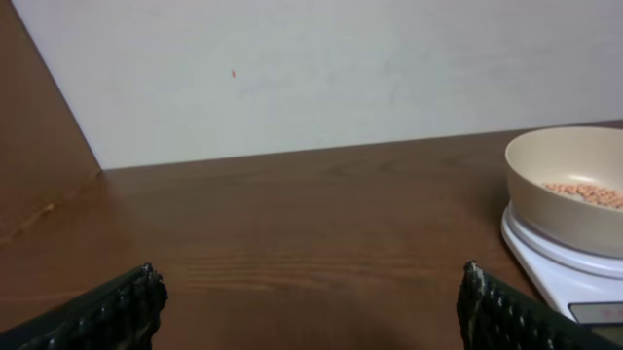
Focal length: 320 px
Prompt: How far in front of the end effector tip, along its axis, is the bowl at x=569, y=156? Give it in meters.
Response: 0.265 meters

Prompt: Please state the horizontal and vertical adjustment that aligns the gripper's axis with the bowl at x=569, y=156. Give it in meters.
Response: right by 0.297 meters / down by 0.066 meters

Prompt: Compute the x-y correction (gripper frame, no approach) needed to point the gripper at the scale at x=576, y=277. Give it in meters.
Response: right by 0.237 meters / down by 0.134 meters

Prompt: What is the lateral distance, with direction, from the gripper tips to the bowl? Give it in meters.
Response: right by 0.297 meters

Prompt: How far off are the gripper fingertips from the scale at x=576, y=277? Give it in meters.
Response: 0.307 meters

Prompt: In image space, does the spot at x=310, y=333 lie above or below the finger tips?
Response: below

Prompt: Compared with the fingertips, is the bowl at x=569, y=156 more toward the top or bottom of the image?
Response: top

